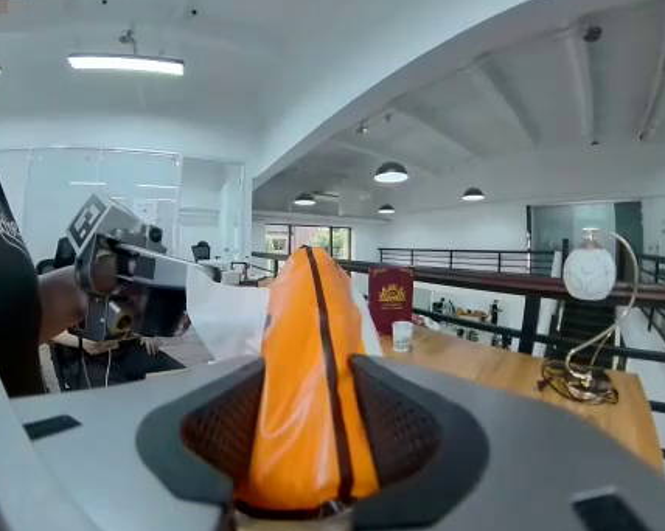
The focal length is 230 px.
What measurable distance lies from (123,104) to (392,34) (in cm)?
359.0

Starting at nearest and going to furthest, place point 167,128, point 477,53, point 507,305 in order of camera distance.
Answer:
point 477,53, point 167,128, point 507,305

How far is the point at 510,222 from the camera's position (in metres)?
5.410

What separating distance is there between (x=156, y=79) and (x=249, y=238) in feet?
9.115

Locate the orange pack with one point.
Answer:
(306, 373)

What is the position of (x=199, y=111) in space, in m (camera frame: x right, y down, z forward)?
(-1.986, -2.318, 2.772)

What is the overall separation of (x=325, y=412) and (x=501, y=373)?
2.496 feet

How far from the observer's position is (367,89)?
4.525 ft

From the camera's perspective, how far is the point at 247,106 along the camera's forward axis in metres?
3.164

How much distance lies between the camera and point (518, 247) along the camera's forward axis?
5.323 m

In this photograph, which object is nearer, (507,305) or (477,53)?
(477,53)

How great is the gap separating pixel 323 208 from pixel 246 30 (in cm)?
461.1

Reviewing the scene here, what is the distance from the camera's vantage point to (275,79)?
275.9 cm

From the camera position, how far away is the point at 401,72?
3.825 feet

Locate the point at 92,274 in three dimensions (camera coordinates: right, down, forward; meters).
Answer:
(-0.233, 0.015, 0.165)

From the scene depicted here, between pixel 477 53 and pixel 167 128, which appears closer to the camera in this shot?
pixel 477 53

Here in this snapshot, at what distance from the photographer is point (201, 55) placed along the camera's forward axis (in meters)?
2.108

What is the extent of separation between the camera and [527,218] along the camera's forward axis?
505.6 centimetres
